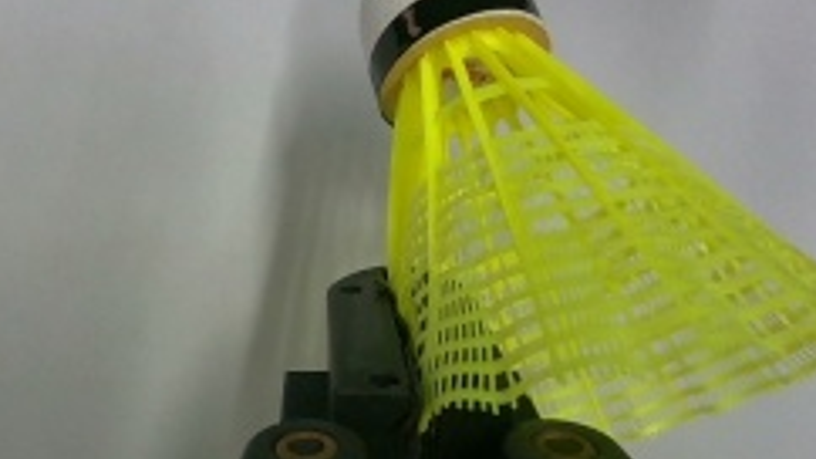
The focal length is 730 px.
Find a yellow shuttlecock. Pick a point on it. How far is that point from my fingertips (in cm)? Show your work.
Where the fingertips would meet: at (386, 356), depth ≈ 11.4 cm
Yellow shuttlecock: at (608, 298), depth ≈ 8.4 cm
Forward = object depth − fingertip depth = 8.4 − 11.4 = -3.0 cm
Right of the fingertips ≈ 2.3 cm
Down from the fingertips ≈ -0.8 cm
Total distance = √(forward² + right² + down²) = √((-3.0)² + 2.3² + (-0.8)²) = 3.9 cm
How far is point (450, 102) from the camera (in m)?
0.09
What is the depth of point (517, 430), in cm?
7.8
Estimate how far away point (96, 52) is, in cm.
14.6
